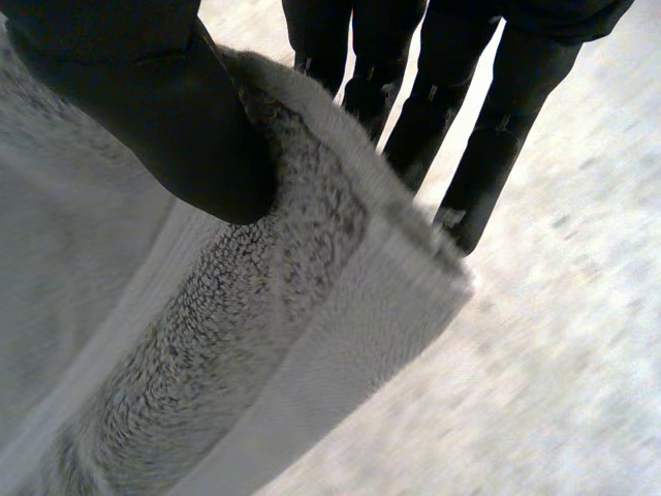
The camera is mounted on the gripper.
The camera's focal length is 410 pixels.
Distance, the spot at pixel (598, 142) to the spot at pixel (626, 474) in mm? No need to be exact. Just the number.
407
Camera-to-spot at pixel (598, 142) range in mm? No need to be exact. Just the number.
543
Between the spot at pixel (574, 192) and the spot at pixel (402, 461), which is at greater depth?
spot at pixel (574, 192)
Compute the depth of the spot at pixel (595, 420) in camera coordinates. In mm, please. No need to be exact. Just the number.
467
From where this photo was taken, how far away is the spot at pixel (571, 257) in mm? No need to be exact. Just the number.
510
